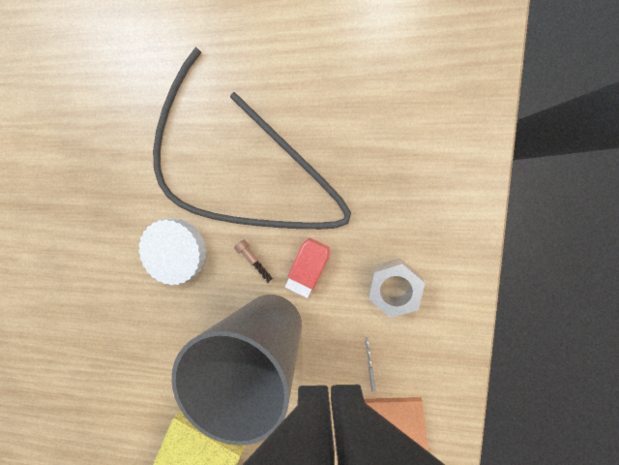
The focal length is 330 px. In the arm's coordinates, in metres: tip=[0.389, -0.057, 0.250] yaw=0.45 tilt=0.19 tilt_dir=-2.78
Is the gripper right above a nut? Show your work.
Nut: pixel (402, 300)
Going straight down, the gripper lands at: (353, 265)
Offset right in the image ≈ 0.040 m
Offset up in the image ≈ -0.025 m
Image right, in the arm's axes = (cos(yaw), sin(yaw)) = (cos(0.45), sin(0.45)) = (0.900, 0.435)
Image up, in the arm's axes = (-sin(yaw), cos(yaw)) = (-0.435, 0.900)
Move = offset right × image right + offset up × image up = 0.040 × (0.900, 0.435) + (-0.025) × (-0.435, 0.900) = (0.047, -0.005) m
New position = tip + move = (0.389, -0.057) + (0.047, -0.005) = (0.436, -0.062) m
Distance to move = √(0.047² + (-0.005)²) = 0.047 m
Lined up (within 0.02 m)? 0.047 ≥ 0.02, so no
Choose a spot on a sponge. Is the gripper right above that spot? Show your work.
Sponge: pixel (194, 447)
Going straight down, the gripper lands at: (353, 265)
Offset right in the image ≈ -0.137 m
Offset up in the image ≈ -0.157 m
Image right, in the arm's axes = (cos(yaw), sin(yaw)) = (cos(0.45), sin(0.45)) = (0.900, 0.435)
Image up, in the arm's axes = (-sin(yaw), cos(yaw)) = (-0.435, 0.900)
Move = offset right × image right + offset up × image up = -0.137 × (0.900, 0.435) + (-0.157) × (-0.435, 0.900) = (-0.055, -0.201) m
New position = tip + move = (0.389, -0.057) + (-0.055, -0.201) = (0.334, -0.258) m
Distance to move = √((-0.055)² + (-0.201)²) = 0.208 m
Lined up (within 0.02 m)? 0.208 ≥ 0.02, so no
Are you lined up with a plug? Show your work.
Plug: pixel (308, 266)
Going straight down, the gripper lands at: (353, 265)
Offset right in the image ≈ -0.037 m
Offset up in the image ≈ 0.002 m
Image right, in the arm's axes = (cos(yaw), sin(yaw)) = (cos(0.45), sin(0.45)) = (0.900, 0.435)
Image up, in the arm's axes = (-sin(yaw), cos(yaw)) = (-0.435, 0.900)
Move = offset right × image right + offset up × image up = -0.037 × (0.900, 0.435) + 0.002 × (-0.435, 0.900) = (-0.034, -0.014) m
New position = tip + move = (0.389, -0.057) + (-0.034, -0.014) = (0.355, -0.071) m
Distance to move = √((-0.034)² + (-0.014)²) = 0.037 m
Lined up (within 0.02 m)? 0.037 ≥ 0.02, so no
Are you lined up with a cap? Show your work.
Cap: pixel (172, 251)
Going straight down, the gripper lands at: (353, 265)
Offset right in the image ≈ -0.159 m
Offset up in the image ≈ 0.013 m
Image right, in the arm's axes = (cos(yaw), sin(yaw)) = (cos(0.45), sin(0.45)) = (0.900, 0.435)
Image up, in the arm's axes = (-sin(yaw), cos(yaw)) = (-0.435, 0.900)
Move = offset right × image right + offset up × image up = -0.159 × (0.900, 0.435) + 0.013 × (-0.435, 0.900) = (-0.149, -0.057) m
New position = tip + move = (0.389, -0.057) + (-0.149, -0.057) = (0.240, -0.114) m
Distance to move = √((-0.149)² + (-0.057)²) = 0.160 m
Lined up (within 0.02 m)? 0.160 ≥ 0.02, so no
